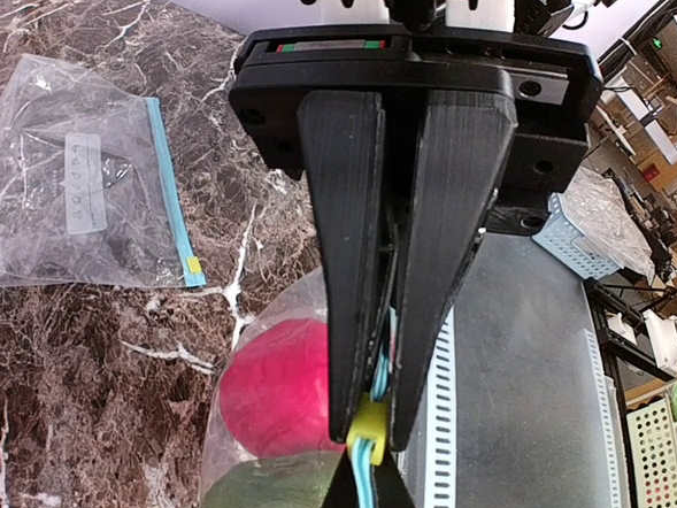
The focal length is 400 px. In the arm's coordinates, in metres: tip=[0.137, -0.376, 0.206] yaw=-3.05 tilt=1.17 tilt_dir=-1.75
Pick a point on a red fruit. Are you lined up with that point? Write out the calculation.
Red fruit: pixel (274, 405)
Where the gripper would land if it went straight down: (214, 483)
Gap right in the picture: about -0.005 m, ignoring height (the point only appears right of the landing spot because of the viewpoint)
Gap up in the picture: about 0.029 m
Picture right, in the arm's axes = (cos(yaw), sin(yaw)) = (cos(-3.05), sin(-3.05)) = (-0.996, -0.091)
Picture up, in the arm's axes = (-sin(yaw), cos(yaw)) = (0.091, -0.996)
Move = gap right * picture right + gap up * picture up = -0.005 * (-0.996, -0.091) + 0.029 * (0.091, -0.996) = (0.008, -0.028) m
New position = tip + move = (0.137, -0.376) + (0.008, -0.028) = (0.145, -0.404) m
Length of the move = sqrt(0.008^2 + (-0.028)^2) = 0.029 m
Lined up (within 0.02 m)? 0.029 >= 0.02, so no
